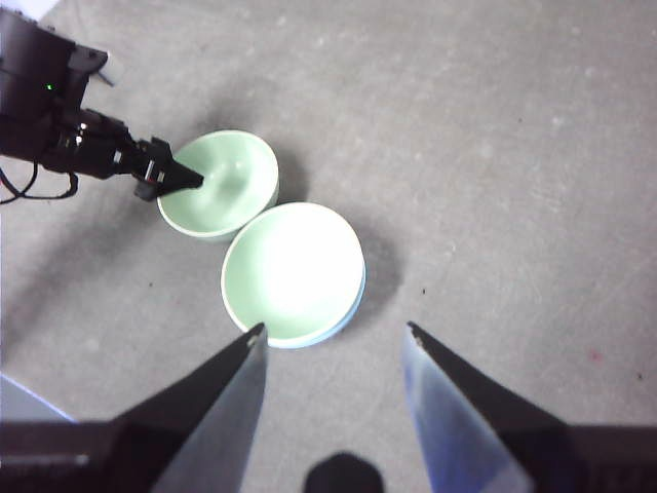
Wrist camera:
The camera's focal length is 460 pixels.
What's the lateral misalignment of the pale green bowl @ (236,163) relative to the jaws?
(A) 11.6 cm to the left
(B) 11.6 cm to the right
(A) 11.6 cm to the left
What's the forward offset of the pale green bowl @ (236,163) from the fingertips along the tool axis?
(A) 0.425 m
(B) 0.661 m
(A) 0.425 m
